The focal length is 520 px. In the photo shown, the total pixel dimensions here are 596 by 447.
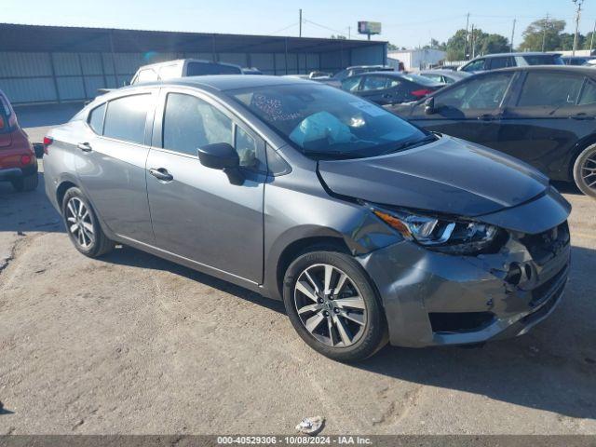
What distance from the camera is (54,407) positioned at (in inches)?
113

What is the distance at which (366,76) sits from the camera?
12617 millimetres

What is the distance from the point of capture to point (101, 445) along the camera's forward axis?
255 centimetres

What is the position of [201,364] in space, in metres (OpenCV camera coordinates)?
(-0.60, 0.88, 3.20)

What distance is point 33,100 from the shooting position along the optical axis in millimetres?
28719

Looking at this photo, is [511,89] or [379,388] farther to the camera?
[511,89]

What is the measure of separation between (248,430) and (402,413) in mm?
801

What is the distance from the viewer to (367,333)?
2936 millimetres

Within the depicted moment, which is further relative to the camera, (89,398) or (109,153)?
(109,153)

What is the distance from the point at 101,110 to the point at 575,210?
16.7 feet

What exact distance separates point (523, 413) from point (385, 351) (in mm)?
870

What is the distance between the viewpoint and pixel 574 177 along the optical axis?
608cm

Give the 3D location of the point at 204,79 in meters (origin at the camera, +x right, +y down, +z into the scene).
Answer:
(-0.75, -1.16, 4.15)

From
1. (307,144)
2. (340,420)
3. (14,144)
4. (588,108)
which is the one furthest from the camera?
(14,144)

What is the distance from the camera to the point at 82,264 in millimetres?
4957

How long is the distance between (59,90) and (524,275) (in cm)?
3174

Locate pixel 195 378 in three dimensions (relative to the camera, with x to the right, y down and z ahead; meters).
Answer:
(-0.61, 0.92, 3.06)

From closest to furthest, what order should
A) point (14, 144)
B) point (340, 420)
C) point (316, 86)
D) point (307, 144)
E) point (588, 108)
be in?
point (340, 420), point (307, 144), point (316, 86), point (588, 108), point (14, 144)

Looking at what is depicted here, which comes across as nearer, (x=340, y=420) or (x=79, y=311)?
(x=340, y=420)

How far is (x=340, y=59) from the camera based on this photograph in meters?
43.5

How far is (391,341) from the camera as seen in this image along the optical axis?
2906 mm

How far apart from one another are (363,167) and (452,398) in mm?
1422

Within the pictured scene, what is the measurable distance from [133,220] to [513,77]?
5054 mm
